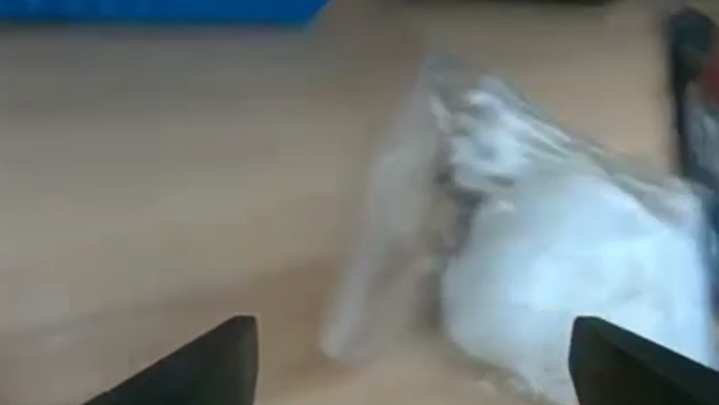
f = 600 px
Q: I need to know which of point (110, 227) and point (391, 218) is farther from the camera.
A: I think point (391, 218).
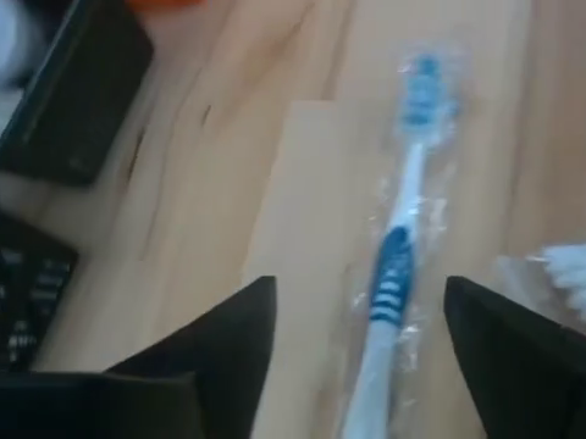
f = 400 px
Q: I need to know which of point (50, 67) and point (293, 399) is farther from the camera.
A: I think point (50, 67).
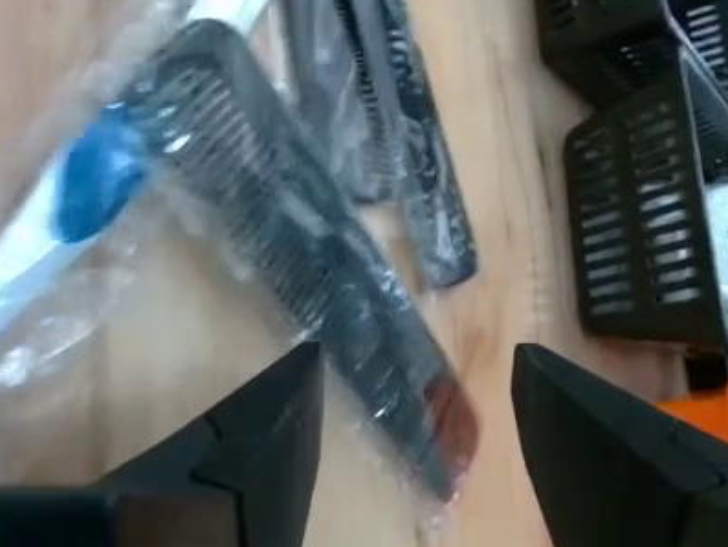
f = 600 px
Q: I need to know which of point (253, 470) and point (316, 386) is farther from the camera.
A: I think point (316, 386).
